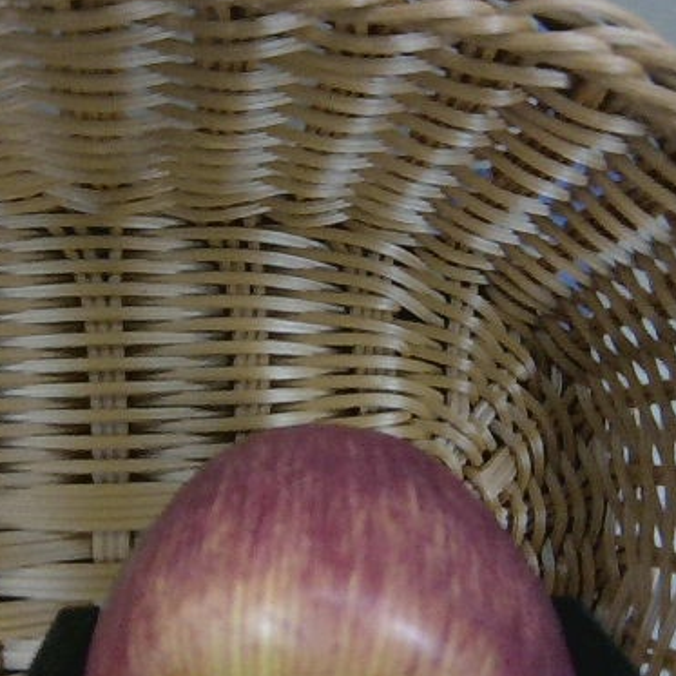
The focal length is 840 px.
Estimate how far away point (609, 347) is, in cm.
20.5
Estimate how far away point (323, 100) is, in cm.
17.0
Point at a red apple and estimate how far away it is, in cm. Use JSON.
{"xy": [332, 600], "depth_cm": 11.3}
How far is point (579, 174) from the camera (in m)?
0.177
